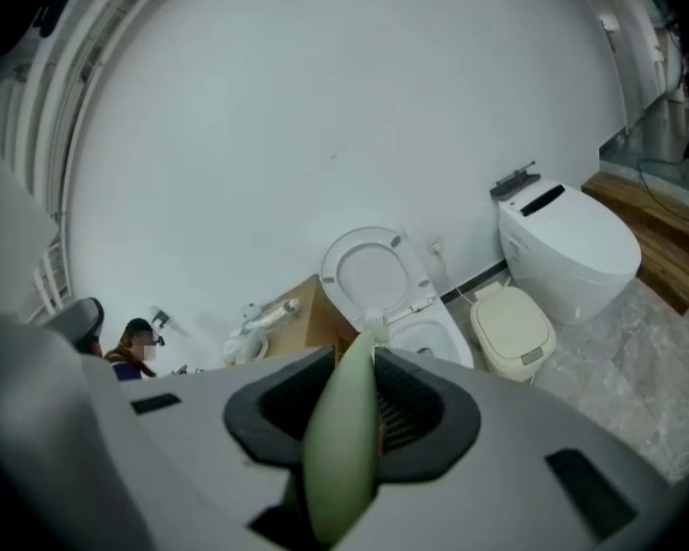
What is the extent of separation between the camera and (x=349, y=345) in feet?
2.704

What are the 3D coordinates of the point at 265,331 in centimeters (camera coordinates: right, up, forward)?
(-34.7, -25.1, 76.1)

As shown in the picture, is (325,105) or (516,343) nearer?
(516,343)

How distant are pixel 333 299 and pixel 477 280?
87.7 cm

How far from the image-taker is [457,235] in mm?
793

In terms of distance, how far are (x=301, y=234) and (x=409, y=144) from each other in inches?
23.54

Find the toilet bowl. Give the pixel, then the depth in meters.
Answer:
[441, 337], 0.649 meters

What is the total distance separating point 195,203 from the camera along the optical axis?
706mm

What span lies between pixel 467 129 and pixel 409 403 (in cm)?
94.2

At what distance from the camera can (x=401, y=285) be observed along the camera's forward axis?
648mm

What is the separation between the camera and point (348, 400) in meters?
0.085

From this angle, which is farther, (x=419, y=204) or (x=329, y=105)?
(x=419, y=204)

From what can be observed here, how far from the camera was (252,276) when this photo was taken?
3.016 ft

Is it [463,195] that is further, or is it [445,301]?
[445,301]

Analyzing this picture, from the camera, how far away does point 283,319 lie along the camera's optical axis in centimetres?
79.4

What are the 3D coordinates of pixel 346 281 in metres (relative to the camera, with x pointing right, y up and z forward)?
(0.006, -0.022, 0.659)

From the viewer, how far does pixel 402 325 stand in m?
0.713
